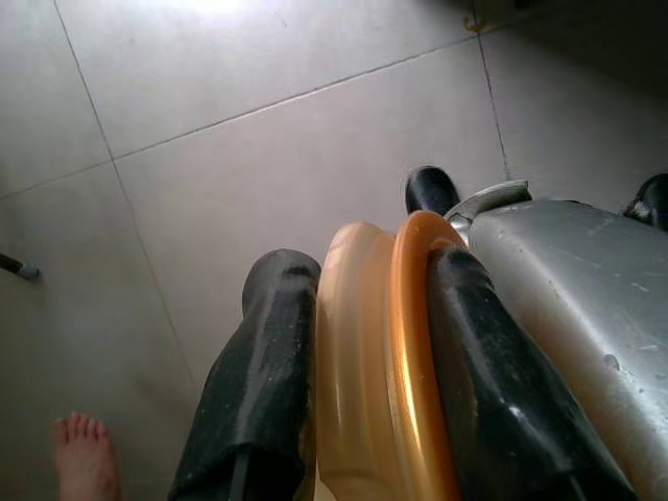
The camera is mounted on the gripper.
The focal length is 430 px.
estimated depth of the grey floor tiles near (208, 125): 66.6 centimeters
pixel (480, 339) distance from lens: 6.3 centimeters
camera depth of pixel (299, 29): 62.3 centimeters
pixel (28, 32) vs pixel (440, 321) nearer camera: pixel (440, 321)
